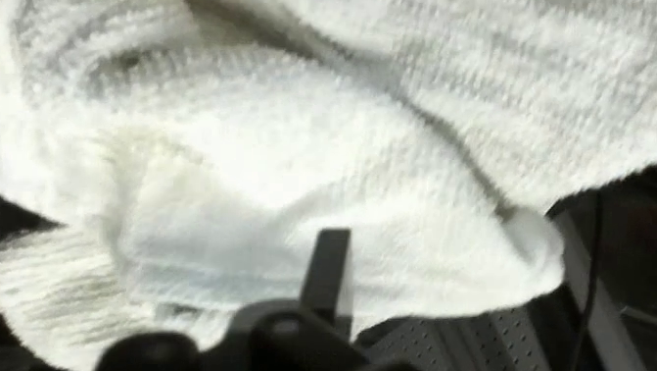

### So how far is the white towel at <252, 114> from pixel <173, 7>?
approx. 4.7 cm

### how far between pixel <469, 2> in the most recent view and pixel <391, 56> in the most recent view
approx. 3.3 cm

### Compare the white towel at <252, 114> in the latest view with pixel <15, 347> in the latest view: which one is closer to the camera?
the white towel at <252, 114> in the latest view

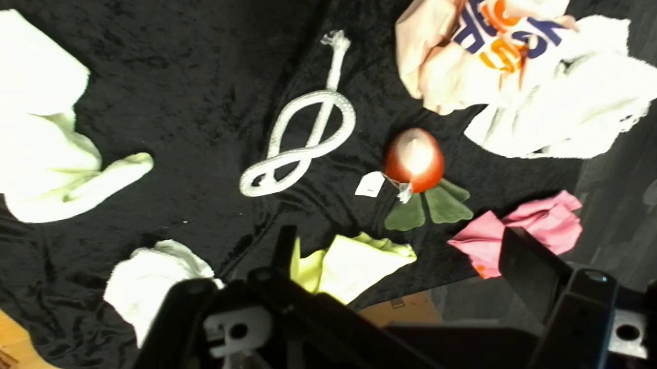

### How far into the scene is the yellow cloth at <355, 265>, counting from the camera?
approx. 57.3 cm

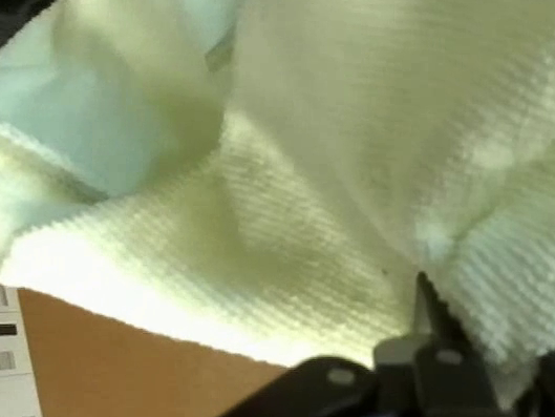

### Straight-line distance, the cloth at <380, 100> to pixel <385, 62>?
approx. 0.8 cm

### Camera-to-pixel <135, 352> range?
approx. 48.1 cm

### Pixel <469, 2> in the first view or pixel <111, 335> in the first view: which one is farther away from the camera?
pixel <111, 335> in the first view

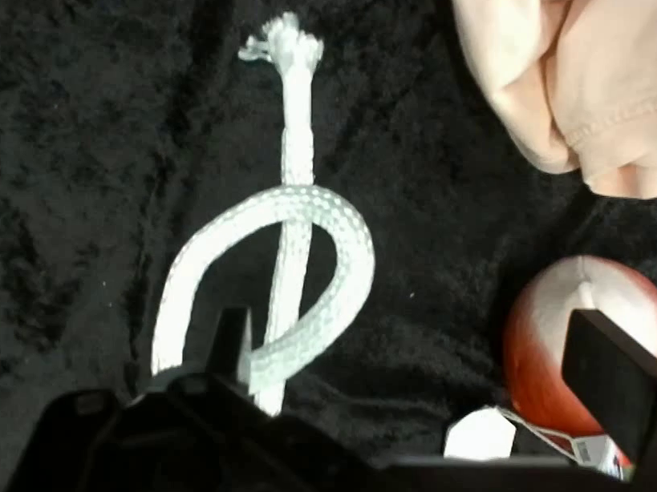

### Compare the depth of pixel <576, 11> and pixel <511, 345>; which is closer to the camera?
pixel <576, 11>

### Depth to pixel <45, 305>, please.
approx. 24.9 cm

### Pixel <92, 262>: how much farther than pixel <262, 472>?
approx. 16.1 cm

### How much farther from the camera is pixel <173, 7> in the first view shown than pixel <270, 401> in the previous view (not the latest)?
12.9 cm

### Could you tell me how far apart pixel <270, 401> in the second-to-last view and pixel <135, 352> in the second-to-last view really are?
approx. 38.2 cm

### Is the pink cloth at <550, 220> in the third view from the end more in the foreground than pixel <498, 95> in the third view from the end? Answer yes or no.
no

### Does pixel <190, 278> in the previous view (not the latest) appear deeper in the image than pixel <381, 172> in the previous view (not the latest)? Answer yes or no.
yes

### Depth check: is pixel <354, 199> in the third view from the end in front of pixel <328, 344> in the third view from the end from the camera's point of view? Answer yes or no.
no

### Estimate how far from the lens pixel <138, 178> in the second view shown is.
approx. 47.2 cm

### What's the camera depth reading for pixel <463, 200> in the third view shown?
approx. 14.0 cm

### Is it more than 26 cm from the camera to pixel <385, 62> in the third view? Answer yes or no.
no

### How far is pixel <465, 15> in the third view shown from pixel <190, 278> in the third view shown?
approx. 8.5 cm

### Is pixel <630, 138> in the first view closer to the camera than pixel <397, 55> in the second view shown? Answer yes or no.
yes

